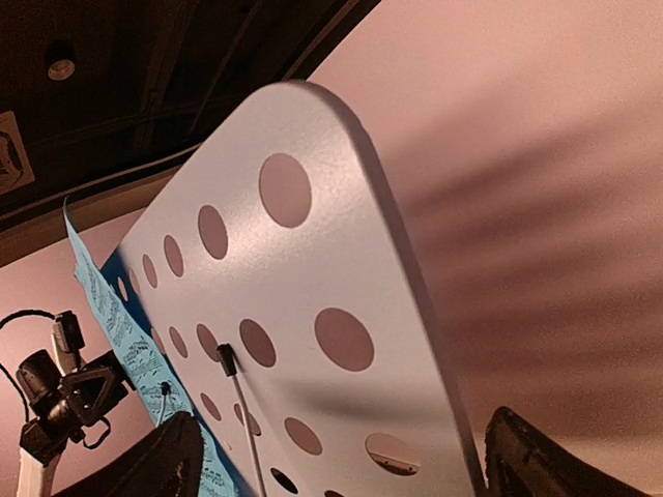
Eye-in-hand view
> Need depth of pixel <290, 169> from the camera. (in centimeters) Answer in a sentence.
The camera is separated from pixel <290, 169> by 8.5 centimeters.
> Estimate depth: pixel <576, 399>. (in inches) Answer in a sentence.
The camera is separated from pixel <576, 399> by 16.9 inches.
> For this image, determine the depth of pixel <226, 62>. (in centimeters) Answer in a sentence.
The camera sees pixel <226, 62> at a depth of 212.6 centimeters.
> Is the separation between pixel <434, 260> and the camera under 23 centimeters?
No.
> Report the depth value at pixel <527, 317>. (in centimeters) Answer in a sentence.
The depth of pixel <527, 317> is 46.5 centimeters.
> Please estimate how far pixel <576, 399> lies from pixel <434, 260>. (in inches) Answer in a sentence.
Measured in 3D, the distance from pixel <576, 399> to pixel <434, 260> is 13.2 inches.
